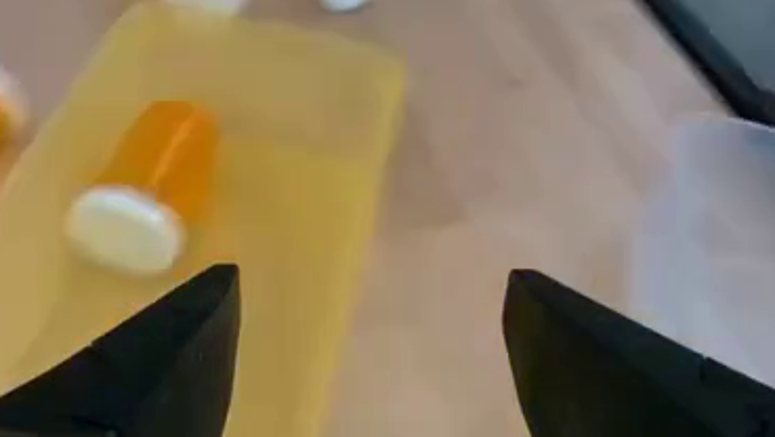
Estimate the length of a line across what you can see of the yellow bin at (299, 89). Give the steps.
Physical span ≈ 14.6 cm
Opposite edges: (12, 172), (353, 293)
Span in pixels = sqrt((353 - 12)^2 + (293 - 172)^2) = 362 px
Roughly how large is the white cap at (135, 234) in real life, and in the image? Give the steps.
Physical span ≈ 4.5 cm
Opposite edges: (74, 204), (178, 256)
Span in pixels = sqrt((178 - 74)^2 + (256 - 204)^2) = 116 px
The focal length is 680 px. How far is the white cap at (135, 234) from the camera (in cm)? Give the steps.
Distance = focal length * physical span / span in pixels = 680 * 4.5 / 116 = 26.4 cm
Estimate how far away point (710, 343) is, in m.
0.300
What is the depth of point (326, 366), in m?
0.276
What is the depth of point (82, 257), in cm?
29.2
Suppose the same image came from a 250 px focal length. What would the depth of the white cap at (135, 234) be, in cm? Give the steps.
Distance = focal length * physical span / span in pixels = 250 * 4.5 / 116 = 9.7 cm
